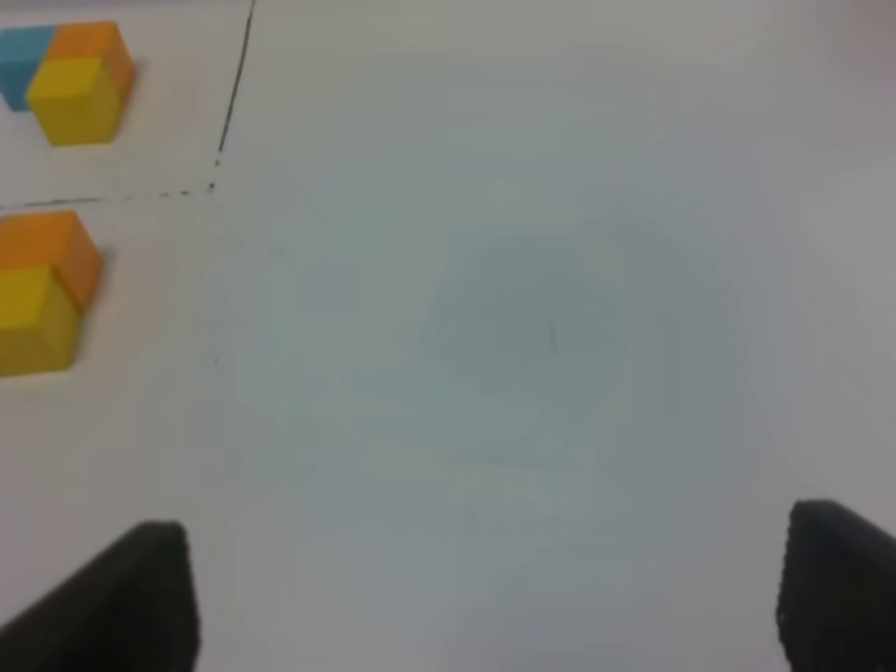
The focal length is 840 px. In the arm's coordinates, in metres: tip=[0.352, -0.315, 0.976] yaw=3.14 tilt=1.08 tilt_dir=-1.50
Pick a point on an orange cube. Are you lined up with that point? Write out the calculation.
Orange cube: pixel (49, 245)
Spot straight below the gripper: below the picture
Gap right in the picture ~ -0.239 m
Gap up in the picture ~ 0.274 m
Picture right, in the arm's axes = (cos(yaw), sin(yaw)) = (cos(3.14), sin(3.14)) = (-1.000, 0.002)
Picture up, in the arm's axes = (-sin(yaw), cos(yaw)) = (-0.002, -1.000)
Move = gap right * picture right + gap up * picture up = -0.239 * (-1.000, 0.002) + 0.274 * (-0.002, -1.000) = (0.238, -0.274) m
Target = tip + move = (0.352, -0.315) + (0.238, -0.274) = (0.590, -0.589) m
Length of the move = sqrt(0.238**2 + (-0.274)**2) = 0.363 m
Lined up (within 0.02 m)? 0.363 >= 0.02, so no
